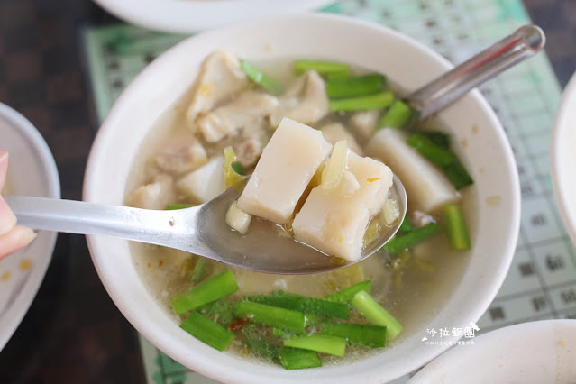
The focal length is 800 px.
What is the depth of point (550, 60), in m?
0.356
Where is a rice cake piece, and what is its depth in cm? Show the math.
Location: (343, 210)
Opposite edges: (312, 245), (384, 164)
Apparent span = √((384 − 312)² + (245 − 164)²) = 108 px
Physical span ≈ 3.5 cm
Distance = focal length × physical span / apparent span = 800 × 3.5 / 108 = 25.9 cm
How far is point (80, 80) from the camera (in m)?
0.350
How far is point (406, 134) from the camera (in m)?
0.310
